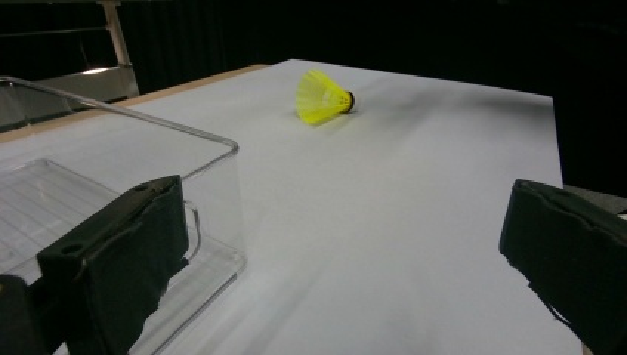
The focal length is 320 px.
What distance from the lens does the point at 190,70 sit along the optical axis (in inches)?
58.39

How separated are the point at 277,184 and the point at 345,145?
102 mm

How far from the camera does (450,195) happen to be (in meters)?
0.26

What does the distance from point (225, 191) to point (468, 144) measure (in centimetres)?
29.7

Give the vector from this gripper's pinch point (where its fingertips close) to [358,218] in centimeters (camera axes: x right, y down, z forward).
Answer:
(2.3, 2.2, 12.3)

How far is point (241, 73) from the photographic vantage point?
1.999ft

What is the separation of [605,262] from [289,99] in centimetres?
43.7

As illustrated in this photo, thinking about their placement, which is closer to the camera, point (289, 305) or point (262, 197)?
point (289, 305)

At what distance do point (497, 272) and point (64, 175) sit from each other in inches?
13.43

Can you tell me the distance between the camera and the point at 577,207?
0.07 m

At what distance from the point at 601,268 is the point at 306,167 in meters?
0.24

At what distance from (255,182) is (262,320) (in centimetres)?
13.3

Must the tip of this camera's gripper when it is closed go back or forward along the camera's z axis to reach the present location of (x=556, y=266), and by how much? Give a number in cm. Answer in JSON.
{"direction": "back", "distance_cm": 4.1}

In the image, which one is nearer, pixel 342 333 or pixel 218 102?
pixel 342 333

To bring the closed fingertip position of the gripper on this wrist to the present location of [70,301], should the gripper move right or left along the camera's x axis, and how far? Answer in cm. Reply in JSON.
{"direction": "left", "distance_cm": 5.0}

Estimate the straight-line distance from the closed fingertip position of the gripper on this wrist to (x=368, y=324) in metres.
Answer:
0.09

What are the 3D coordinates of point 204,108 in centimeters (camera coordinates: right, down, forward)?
(-14.5, -9.2, 42.7)

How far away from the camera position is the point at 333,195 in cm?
26.0

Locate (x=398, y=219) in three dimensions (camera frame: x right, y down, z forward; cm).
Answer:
(6.2, 3.1, 23.6)

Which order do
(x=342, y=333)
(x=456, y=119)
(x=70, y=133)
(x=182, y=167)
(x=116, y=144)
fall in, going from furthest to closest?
1. (x=456, y=119)
2. (x=70, y=133)
3. (x=116, y=144)
4. (x=182, y=167)
5. (x=342, y=333)

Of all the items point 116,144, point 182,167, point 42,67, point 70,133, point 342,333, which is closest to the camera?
point 342,333

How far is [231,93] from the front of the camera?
481 millimetres

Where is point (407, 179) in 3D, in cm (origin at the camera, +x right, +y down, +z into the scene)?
(8.3, 0.2, 28.6)

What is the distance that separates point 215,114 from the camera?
1.345 ft

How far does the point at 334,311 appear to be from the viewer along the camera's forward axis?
169 millimetres

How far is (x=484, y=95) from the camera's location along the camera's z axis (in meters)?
0.51
